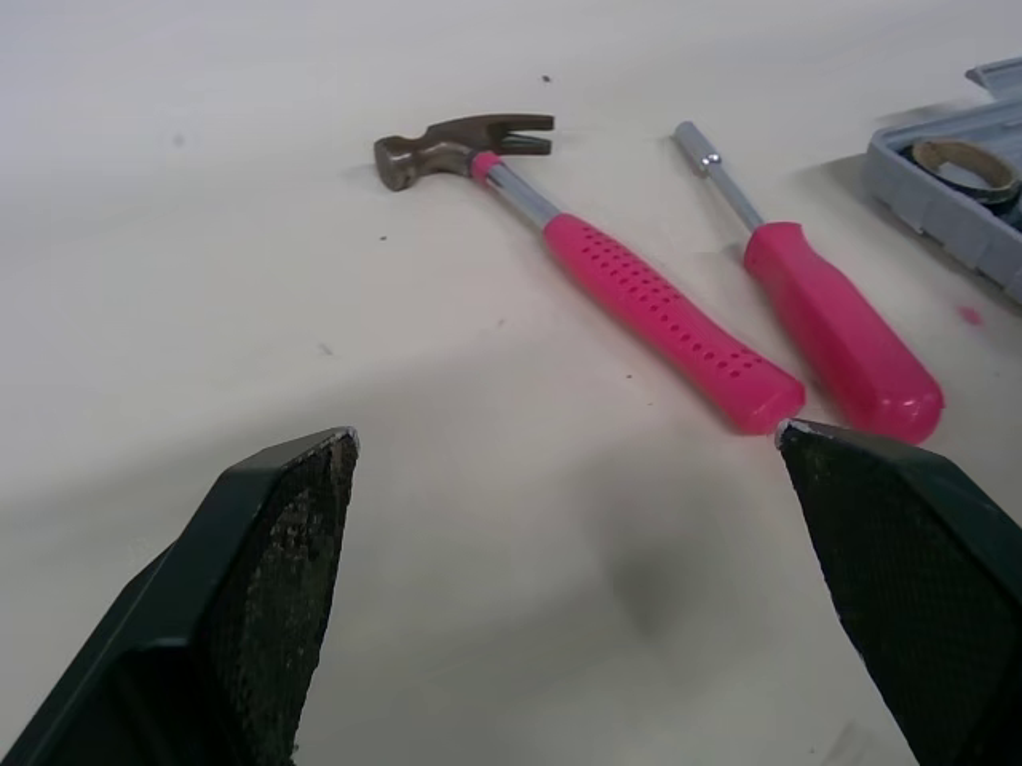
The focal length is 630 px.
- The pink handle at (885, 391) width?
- Something like 0.021 m.
